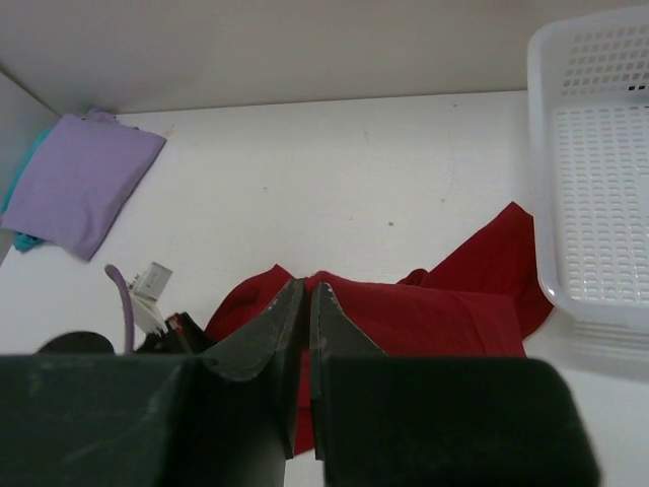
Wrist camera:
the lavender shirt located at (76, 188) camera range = 0.683 m
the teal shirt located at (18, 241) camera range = 0.707 m
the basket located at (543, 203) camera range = 0.377 m
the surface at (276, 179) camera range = 0.613 m
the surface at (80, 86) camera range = 0.738 m
